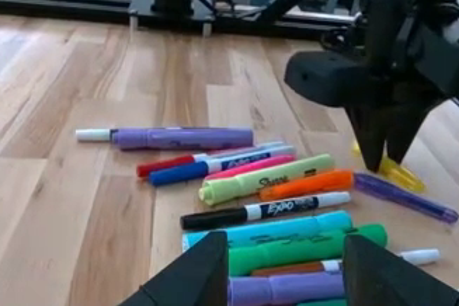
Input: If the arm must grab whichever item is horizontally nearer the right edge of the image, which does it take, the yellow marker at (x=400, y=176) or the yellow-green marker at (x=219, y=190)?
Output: The yellow marker
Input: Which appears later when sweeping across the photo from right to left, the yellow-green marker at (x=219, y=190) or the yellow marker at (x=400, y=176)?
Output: The yellow-green marker
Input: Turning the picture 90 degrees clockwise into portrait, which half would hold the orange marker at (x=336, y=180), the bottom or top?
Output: Bottom
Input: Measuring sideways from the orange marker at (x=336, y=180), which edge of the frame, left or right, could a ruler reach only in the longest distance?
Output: Left
